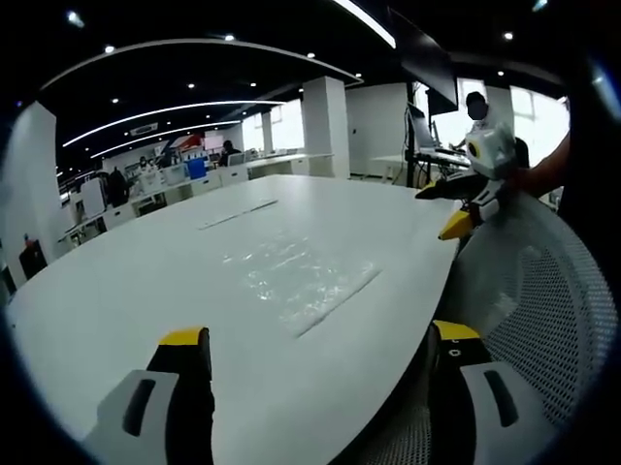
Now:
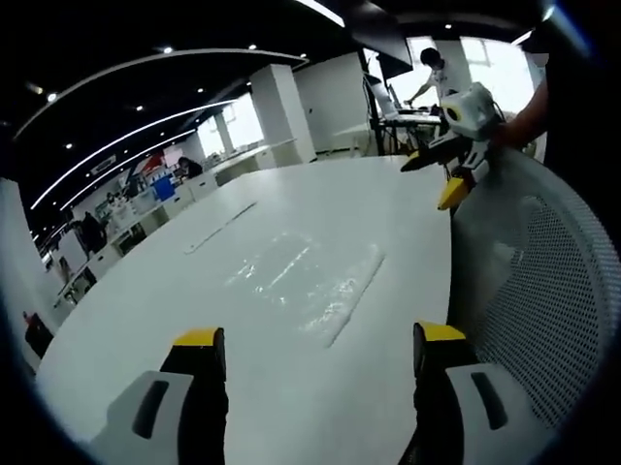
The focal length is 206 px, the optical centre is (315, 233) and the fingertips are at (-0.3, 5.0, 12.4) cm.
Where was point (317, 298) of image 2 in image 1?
[302, 295]
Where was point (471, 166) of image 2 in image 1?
[480, 202]
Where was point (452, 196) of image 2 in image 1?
[455, 227]
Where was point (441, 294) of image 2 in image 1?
[422, 318]
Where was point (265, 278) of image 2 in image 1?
[261, 267]
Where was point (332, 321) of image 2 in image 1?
[307, 317]
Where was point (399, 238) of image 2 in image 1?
[397, 261]
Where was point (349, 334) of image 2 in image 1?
[321, 333]
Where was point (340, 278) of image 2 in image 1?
[329, 282]
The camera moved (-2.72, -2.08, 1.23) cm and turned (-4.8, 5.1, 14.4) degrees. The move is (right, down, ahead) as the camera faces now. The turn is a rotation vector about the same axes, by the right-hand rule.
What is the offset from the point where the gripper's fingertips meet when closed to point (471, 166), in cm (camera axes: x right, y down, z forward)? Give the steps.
Same point in image 1: (480, 202)
Lens distortion: too large to triangulate
Depth by eye: about 20.8 cm
Right of the camera: about 21.0 cm
Down from the camera: about -9.1 cm
Offset = (right, down, depth) - fingertips = (21.0, -9.1, 20.8) - (-0.3, 5.0, 12.4) = (21.3, -14.1, 8.4) cm
Between the fingers? no
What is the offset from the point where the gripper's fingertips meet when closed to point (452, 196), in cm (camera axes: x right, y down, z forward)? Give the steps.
Same point in image 1: (455, 227)
Lens distortion: too large to triangulate
Depth by eye: about 22.0 cm
Right of the camera: about 17.7 cm
Down from the camera: about -4.8 cm
Offset = (right, down, depth) - fingertips = (17.7, -4.8, 22.0) - (-0.3, 5.0, 12.4) = (18.0, -9.8, 9.6) cm
Between the fingers? no
